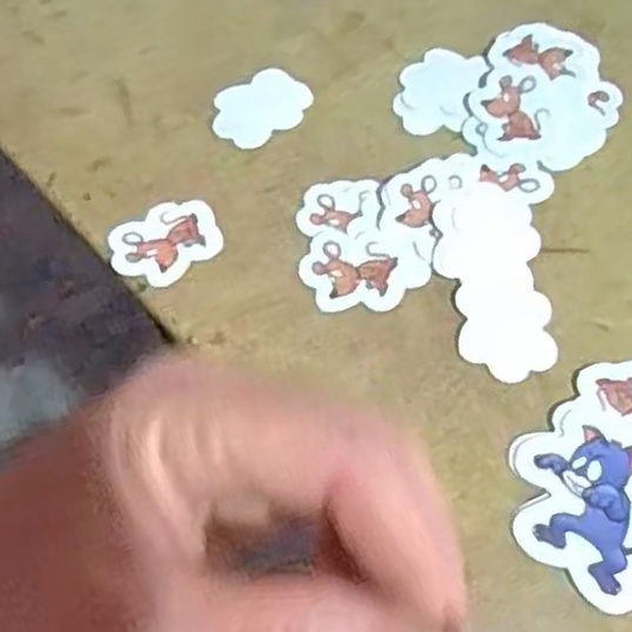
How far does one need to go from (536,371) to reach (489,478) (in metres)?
0.043

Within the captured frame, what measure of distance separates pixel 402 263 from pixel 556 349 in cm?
6.5

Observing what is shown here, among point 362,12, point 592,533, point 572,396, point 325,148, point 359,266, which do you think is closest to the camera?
point 592,533

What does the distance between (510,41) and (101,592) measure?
0.290 metres

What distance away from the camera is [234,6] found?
0.396 metres

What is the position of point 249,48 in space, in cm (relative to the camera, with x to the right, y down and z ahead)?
(-2.8, -11.4, 38.1)

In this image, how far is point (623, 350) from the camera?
0.293m

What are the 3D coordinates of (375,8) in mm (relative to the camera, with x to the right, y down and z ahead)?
(27, -135, 388)

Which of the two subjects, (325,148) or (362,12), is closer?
(325,148)

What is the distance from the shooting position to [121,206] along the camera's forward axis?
0.351 meters

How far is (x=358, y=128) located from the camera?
13.99 inches

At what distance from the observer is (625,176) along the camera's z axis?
0.328m

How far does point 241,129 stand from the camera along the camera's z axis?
0.361m

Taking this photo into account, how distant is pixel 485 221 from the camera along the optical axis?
12.73 inches

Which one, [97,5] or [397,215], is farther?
[97,5]

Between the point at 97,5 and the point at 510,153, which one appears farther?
the point at 97,5

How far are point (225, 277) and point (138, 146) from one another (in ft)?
0.252

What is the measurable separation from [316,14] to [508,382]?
0.639 ft

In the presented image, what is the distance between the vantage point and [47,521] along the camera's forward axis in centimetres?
17.4

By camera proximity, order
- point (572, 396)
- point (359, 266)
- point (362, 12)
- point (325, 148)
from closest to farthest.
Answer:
point (572, 396)
point (359, 266)
point (325, 148)
point (362, 12)

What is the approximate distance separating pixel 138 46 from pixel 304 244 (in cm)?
12.9

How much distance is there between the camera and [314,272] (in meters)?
0.323

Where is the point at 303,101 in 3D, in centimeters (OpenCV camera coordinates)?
(-0.4, -8.9, 36.5)
